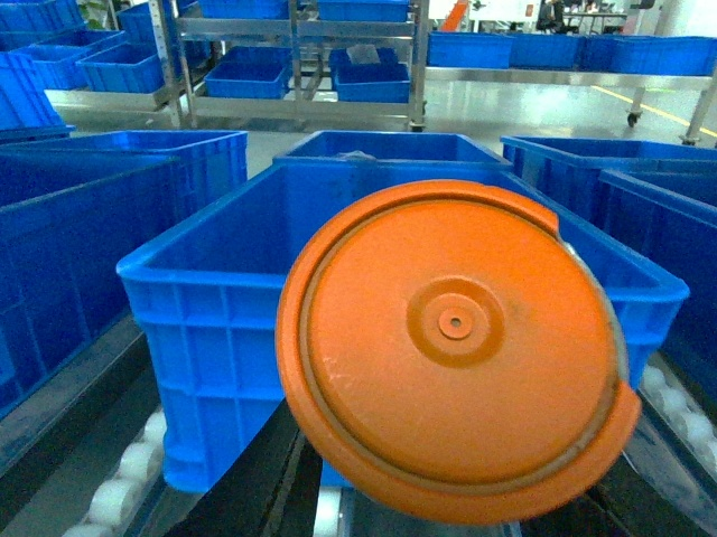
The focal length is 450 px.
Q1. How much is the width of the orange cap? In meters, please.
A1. 0.047 metres

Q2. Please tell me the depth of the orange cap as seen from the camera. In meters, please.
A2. 0.064 metres

